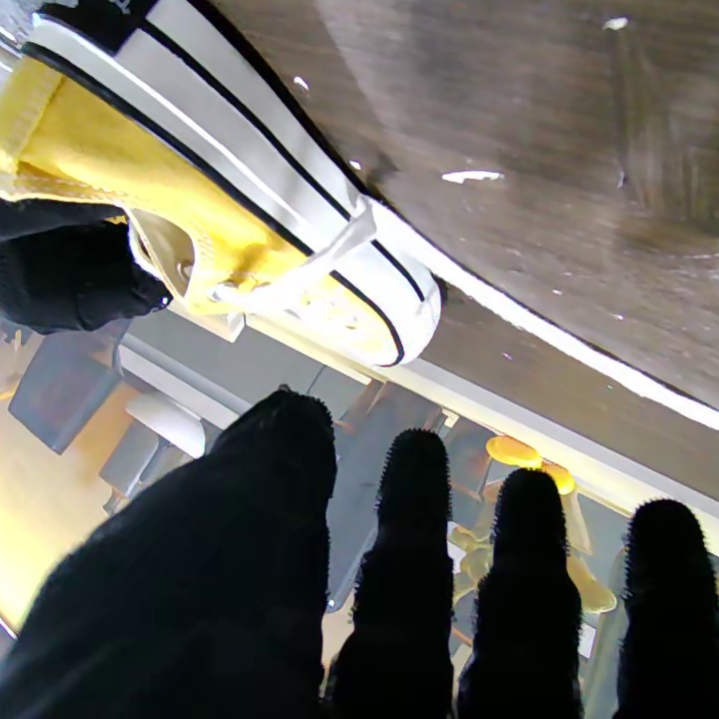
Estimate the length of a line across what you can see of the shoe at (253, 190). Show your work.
True size ≈ 17.3 cm
Edges: (22, 50), (440, 304)
Size in the image = sqrt((440 - 22)^2 + (304 - 50)^2) = 489 px
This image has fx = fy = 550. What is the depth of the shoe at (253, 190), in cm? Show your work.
Distance from the camera = focal length * true size / size in the image = 550 * 17.3 / 489 = 19.5 cm
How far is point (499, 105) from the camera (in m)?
0.12
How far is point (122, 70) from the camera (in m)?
0.14
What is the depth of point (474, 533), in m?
0.52
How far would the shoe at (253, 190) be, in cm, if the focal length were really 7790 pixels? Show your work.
Distance from the camera = focal length * true size / size in the image = 7790 * 17.3 / 489 = 275.6 cm
